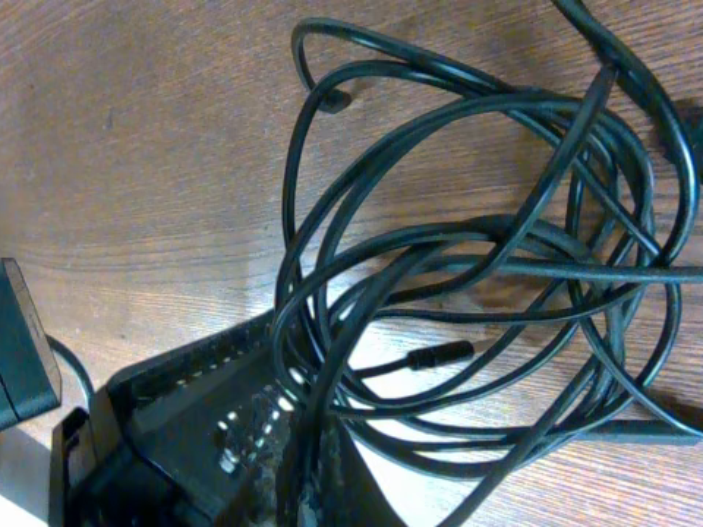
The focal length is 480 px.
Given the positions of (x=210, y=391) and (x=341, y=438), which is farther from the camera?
(x=210, y=391)

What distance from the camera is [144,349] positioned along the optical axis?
1.143 ft

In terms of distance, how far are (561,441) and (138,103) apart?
0.891 feet

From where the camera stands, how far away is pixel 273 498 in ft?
0.20

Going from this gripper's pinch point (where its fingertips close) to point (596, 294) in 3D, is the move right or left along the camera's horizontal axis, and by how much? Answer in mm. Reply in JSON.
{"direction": "right", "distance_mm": 80}

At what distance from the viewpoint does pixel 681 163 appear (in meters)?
0.13

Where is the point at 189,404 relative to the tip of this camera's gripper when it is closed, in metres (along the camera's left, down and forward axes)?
(0.038, 0.005, 0.036)

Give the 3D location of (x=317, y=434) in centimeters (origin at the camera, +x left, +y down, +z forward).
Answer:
(0.6, 3.0, 8.3)

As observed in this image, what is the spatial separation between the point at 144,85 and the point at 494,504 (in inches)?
11.01

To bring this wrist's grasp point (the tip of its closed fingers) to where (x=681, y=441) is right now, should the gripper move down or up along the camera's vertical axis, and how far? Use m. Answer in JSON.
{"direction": "down", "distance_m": 0.023}

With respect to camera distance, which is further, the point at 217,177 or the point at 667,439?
the point at 217,177

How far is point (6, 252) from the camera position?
0.46 metres

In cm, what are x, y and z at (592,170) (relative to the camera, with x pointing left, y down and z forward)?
(-7.2, -2.8, 14.7)

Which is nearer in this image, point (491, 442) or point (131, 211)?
point (491, 442)

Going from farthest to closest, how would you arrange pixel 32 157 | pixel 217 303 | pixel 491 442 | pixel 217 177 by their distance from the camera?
pixel 32 157 → pixel 217 303 → pixel 217 177 → pixel 491 442

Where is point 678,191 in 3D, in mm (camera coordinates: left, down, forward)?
(-86, -19, 131)

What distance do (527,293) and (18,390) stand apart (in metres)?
0.16

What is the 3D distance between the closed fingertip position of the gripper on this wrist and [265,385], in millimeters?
52

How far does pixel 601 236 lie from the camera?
15.6cm

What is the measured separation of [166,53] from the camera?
24.5 centimetres

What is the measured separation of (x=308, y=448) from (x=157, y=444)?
0.210 ft

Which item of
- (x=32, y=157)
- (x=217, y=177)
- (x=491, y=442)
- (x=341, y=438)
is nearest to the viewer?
(x=341, y=438)

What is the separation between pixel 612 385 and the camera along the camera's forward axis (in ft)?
0.52

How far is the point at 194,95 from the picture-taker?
24.3 centimetres

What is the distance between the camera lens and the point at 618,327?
14.3 cm

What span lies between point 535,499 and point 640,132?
14.7cm

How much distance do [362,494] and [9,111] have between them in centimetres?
44.4
